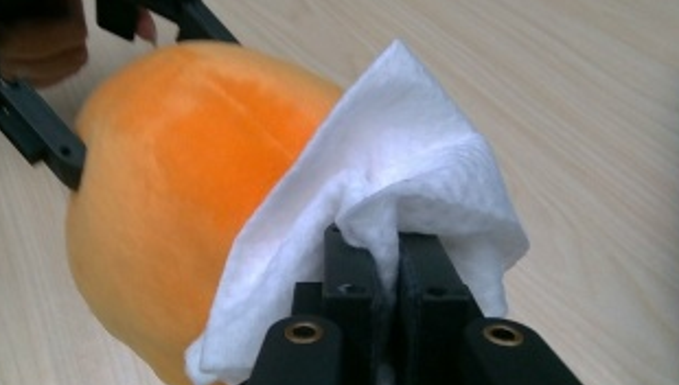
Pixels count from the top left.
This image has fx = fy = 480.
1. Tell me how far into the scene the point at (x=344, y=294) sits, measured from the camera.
~7.2 cm
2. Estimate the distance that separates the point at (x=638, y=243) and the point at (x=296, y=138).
~18.5 cm
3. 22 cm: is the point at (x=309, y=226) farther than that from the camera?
no
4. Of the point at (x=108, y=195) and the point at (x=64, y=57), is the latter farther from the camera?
yes
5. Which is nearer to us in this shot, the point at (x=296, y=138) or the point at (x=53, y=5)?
the point at (x=296, y=138)
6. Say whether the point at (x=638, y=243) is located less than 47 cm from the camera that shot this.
yes
